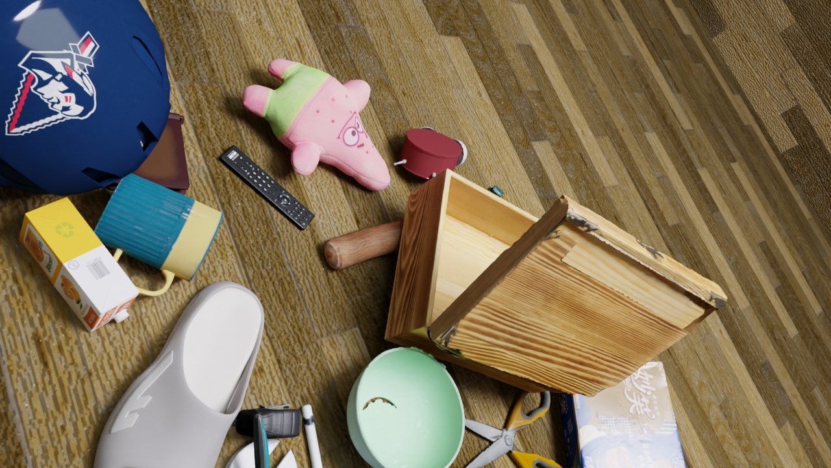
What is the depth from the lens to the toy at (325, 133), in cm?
83.2
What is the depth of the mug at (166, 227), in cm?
62.7
